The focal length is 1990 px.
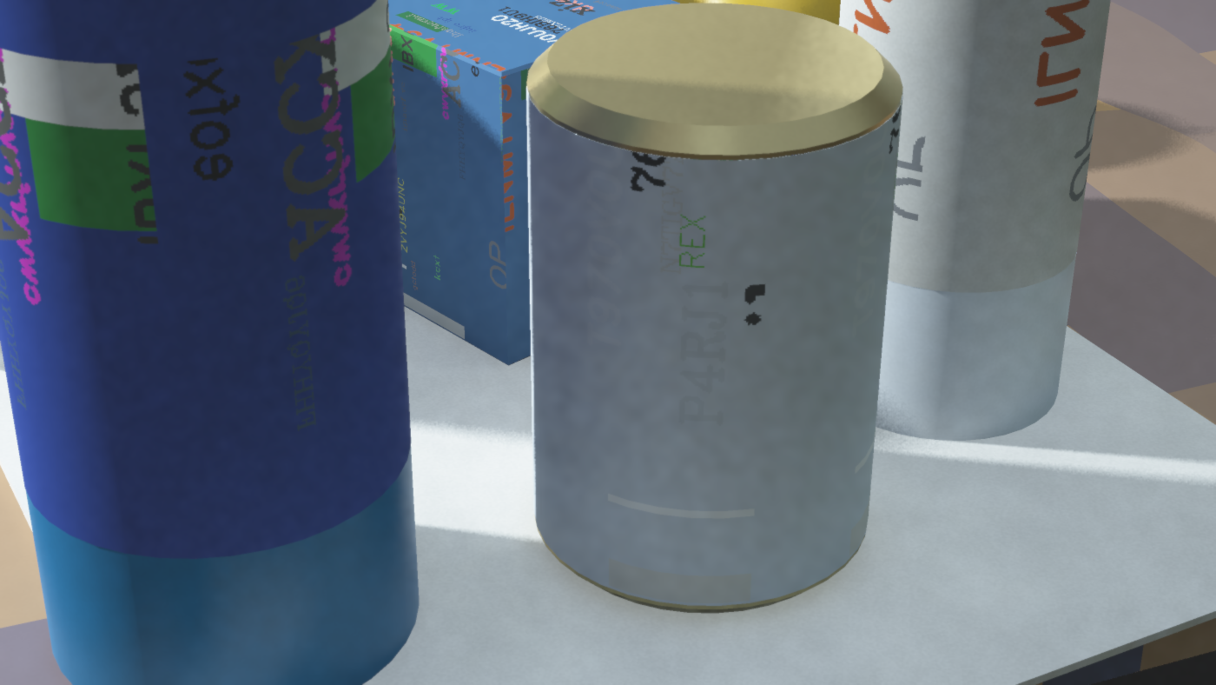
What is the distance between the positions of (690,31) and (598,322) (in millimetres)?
65

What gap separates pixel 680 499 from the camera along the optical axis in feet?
1.302

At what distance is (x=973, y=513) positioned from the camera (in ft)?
1.470

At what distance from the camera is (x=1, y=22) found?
1.046 feet

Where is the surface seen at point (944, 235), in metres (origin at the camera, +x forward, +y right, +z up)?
(0.449, 0.076, 0.024)

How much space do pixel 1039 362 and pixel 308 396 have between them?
0.640 ft

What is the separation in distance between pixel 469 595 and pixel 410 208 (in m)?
0.130

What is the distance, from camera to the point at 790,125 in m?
0.363

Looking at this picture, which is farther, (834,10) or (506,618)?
(834,10)

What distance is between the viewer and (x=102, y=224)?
0.331 m

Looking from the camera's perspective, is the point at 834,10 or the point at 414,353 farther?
the point at 834,10

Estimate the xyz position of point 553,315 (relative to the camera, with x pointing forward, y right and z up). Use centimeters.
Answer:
(39.6, -1.1, 0.5)

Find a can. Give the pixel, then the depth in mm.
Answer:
(708, 299), 374 mm

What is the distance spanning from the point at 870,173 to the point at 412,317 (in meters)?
0.184

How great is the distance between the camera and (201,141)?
324mm

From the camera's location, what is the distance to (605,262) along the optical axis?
1.240 ft

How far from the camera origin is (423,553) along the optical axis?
43.4cm

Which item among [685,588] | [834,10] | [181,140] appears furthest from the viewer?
[834,10]
